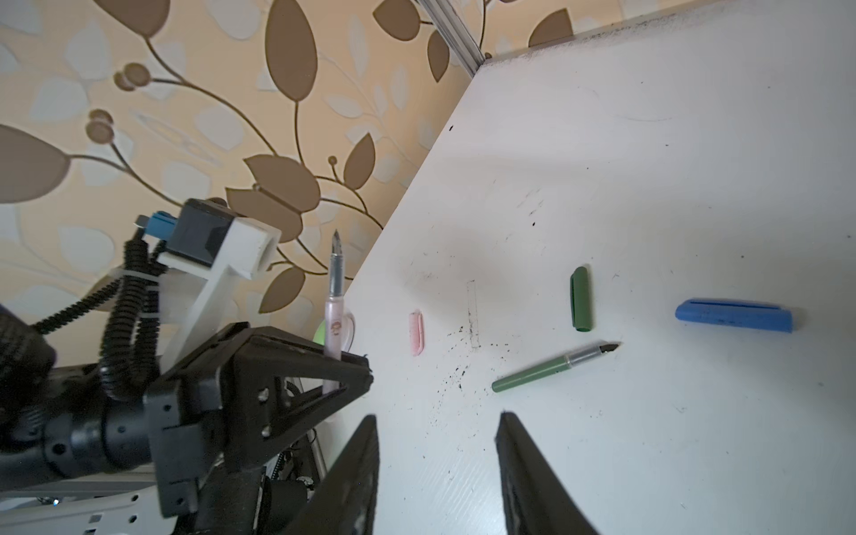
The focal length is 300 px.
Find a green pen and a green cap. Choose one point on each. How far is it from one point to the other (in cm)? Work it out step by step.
Green pen: at (563, 363), depth ≈ 26.7 cm
Green cap: at (581, 296), depth ≈ 28.1 cm
Gap across the image ≈ 5.9 cm
Depth gap = 28.1 − 26.7 = 1.4 cm
Straight-line distance = √(gap across the image² + depth gap²) = √(5.9² + 1.4²) = 6.1 cm
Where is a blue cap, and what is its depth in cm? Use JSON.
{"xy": [747, 314], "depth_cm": 20.1}
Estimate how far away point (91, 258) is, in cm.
44.9
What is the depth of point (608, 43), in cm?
41.3
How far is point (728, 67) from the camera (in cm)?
29.0
